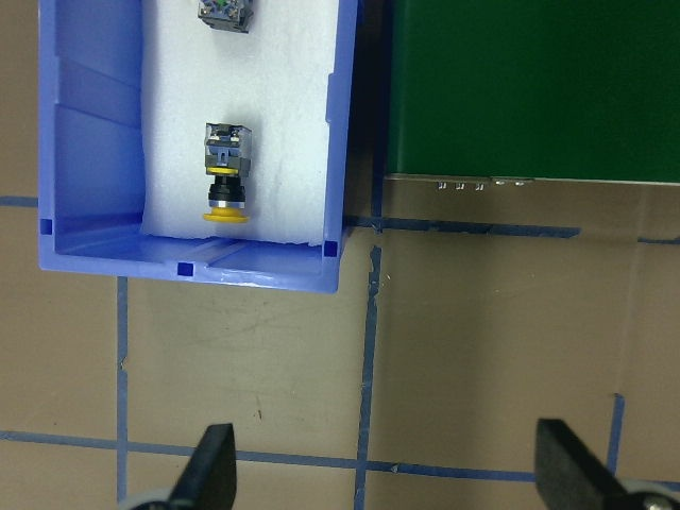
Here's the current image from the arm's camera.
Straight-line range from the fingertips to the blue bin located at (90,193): 12 in.
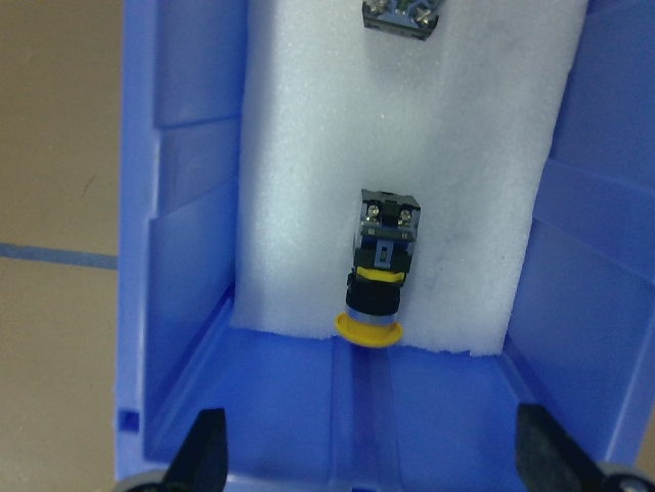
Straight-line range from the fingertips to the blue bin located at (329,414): 3 in.
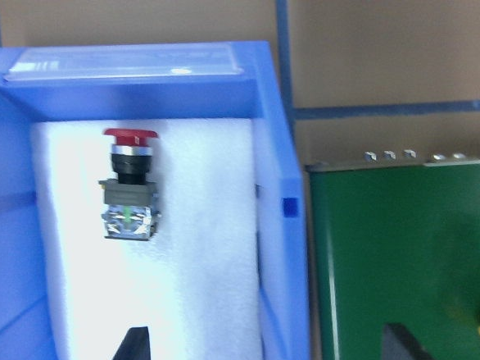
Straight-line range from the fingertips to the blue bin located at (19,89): 9 in.
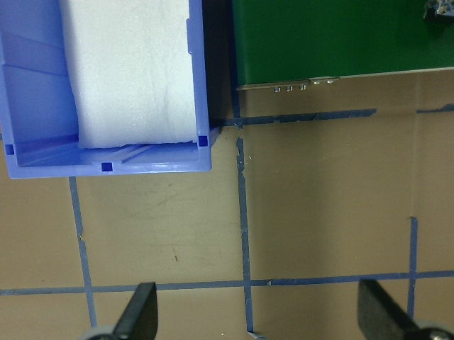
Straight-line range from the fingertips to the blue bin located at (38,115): 12 in.
